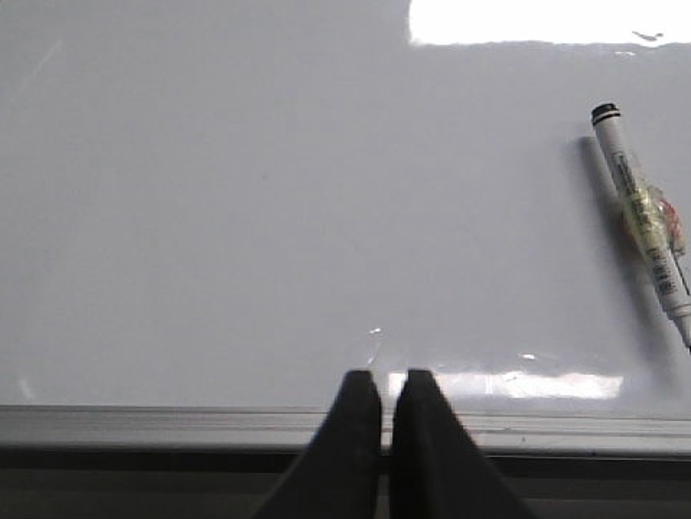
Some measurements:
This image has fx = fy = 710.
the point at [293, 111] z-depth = 38.6 cm.
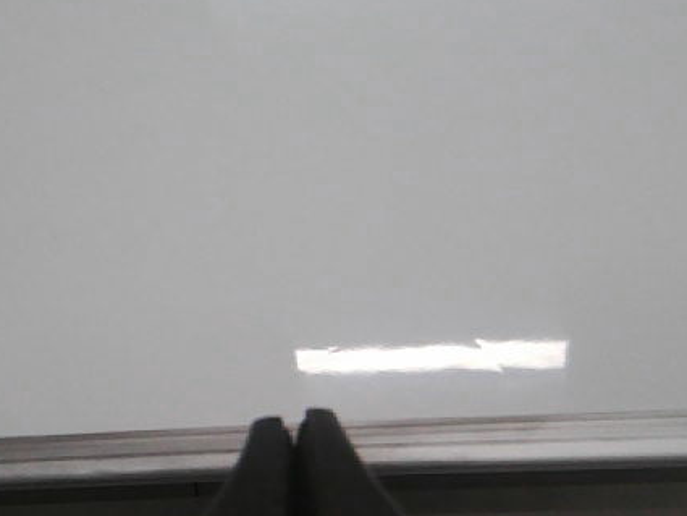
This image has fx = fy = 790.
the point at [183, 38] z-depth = 34.7 cm.
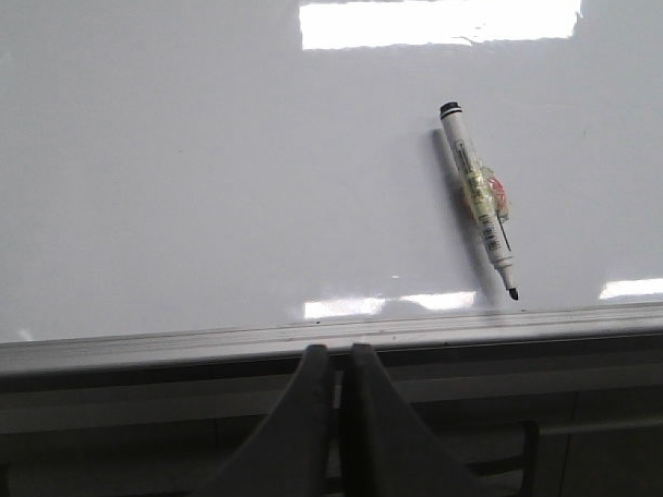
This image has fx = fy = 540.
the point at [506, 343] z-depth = 34.9 cm.
